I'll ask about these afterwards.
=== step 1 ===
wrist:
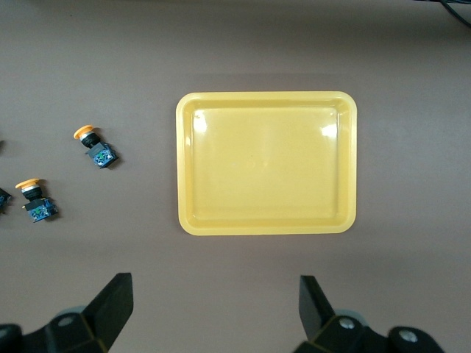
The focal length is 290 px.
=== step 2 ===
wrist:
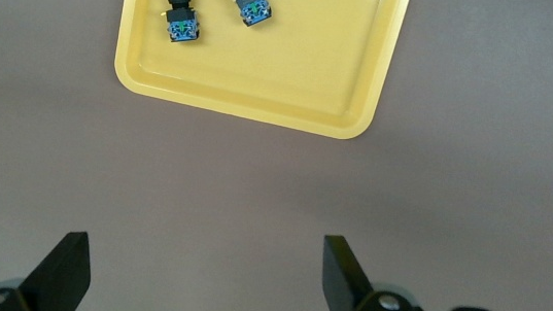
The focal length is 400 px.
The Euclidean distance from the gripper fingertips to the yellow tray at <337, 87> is 39.5 cm.
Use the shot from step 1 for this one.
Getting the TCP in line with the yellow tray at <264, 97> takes 6.5 cm right and 16.5 cm up.
